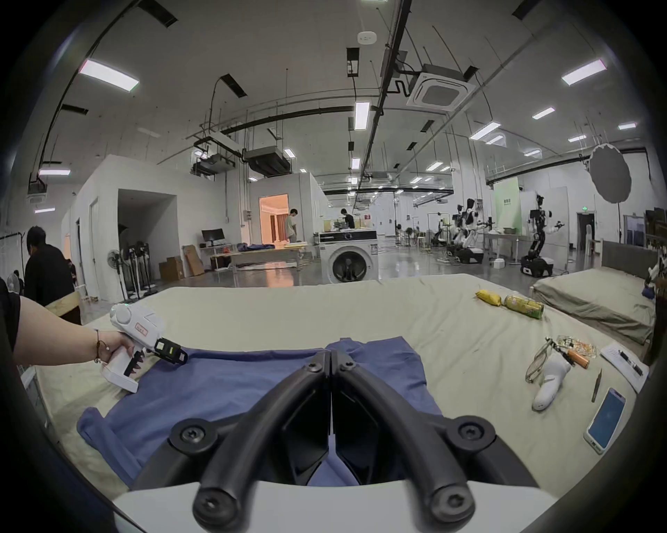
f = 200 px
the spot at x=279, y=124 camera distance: 6.07 m
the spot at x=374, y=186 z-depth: 8.03 m
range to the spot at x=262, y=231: 6.93 m
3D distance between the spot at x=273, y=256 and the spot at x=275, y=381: 1.64 m
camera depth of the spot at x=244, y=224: 6.35 m
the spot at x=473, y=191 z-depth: 5.48 m
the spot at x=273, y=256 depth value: 1.87 m
